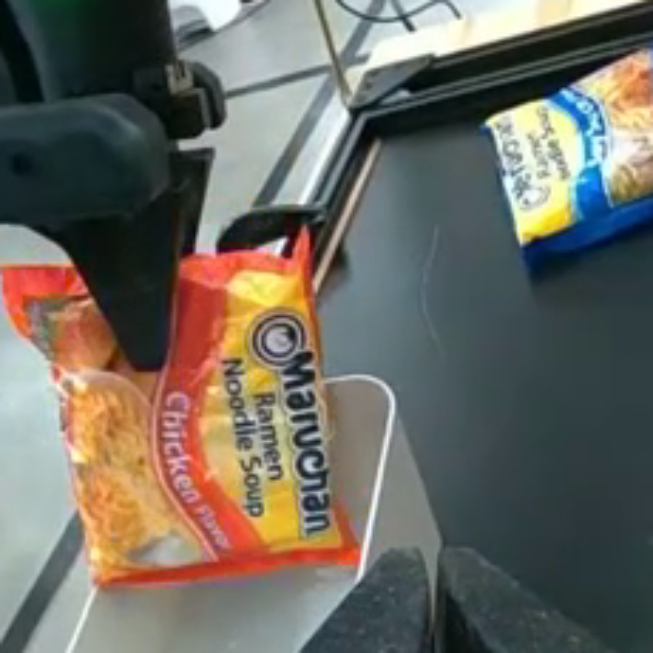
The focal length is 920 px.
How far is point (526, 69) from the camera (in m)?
0.656
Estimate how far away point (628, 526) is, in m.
0.371
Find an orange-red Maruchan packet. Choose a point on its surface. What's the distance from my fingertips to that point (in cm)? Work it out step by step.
Where the fingertips would meet: pixel (431, 586), depth: about 11.0 cm
Orange-red Maruchan packet: pixel (197, 435), depth: about 33.0 cm
Forward = object depth - fingertip depth = 33.0 - 11.0 = 22.0 cm
Right of the fingertips: about -6.3 cm
Down from the fingertips: about -1.5 cm
Total distance = sqrt(forward^2 + right^2 + down^2) = sqrt(22.0^2 + (-6.3)^2 + (-1.5)^2) = 22.9 cm
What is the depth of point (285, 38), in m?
3.575
